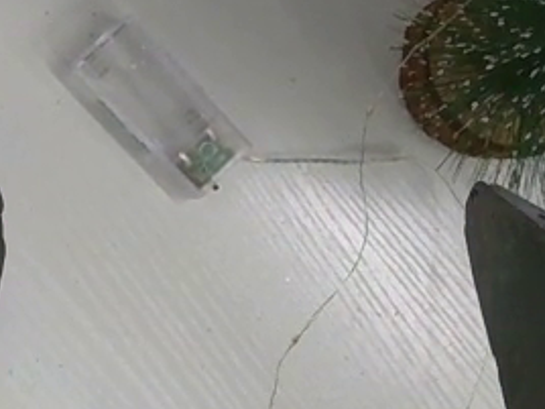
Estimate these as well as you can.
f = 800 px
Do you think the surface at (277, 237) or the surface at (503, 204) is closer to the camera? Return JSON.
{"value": "surface at (503, 204)"}

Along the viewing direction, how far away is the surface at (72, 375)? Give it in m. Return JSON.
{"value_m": 0.323}

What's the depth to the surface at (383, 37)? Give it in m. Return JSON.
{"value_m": 0.371}

